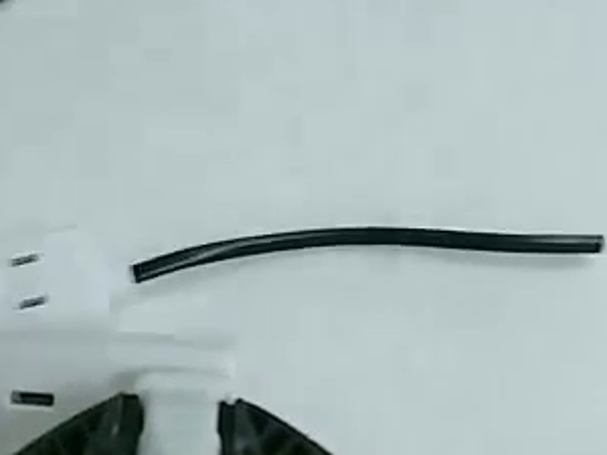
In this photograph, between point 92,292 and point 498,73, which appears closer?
point 92,292

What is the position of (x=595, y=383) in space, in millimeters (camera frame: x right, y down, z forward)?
(77, 42, 248)

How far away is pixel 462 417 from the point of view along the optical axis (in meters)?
0.240

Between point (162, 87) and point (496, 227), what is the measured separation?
0.108m

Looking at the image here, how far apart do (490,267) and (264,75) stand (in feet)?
0.298

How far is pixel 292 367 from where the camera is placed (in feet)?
0.793

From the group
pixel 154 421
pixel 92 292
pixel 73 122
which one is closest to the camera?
pixel 154 421

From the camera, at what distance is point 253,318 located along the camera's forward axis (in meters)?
0.248

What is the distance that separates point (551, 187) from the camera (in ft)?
0.910

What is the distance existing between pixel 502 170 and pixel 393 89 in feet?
0.137

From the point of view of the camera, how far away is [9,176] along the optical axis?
0.859ft

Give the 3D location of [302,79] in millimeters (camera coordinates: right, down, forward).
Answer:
(-1, -45, 288)

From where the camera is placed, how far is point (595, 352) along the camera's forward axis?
0.252m

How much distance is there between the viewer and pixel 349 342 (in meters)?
0.247

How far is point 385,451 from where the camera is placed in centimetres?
23.3

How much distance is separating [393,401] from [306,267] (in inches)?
1.76

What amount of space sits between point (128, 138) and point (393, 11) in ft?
0.317

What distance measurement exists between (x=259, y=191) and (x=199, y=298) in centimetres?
3.9

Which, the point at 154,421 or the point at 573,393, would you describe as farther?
the point at 573,393

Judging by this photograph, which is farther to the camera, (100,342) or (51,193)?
(51,193)

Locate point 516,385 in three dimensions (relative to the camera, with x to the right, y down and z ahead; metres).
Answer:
(0.056, 0.042, 0.246)

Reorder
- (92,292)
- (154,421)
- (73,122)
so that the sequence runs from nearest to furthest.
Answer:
(154,421), (92,292), (73,122)

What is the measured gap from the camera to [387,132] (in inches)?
11.09
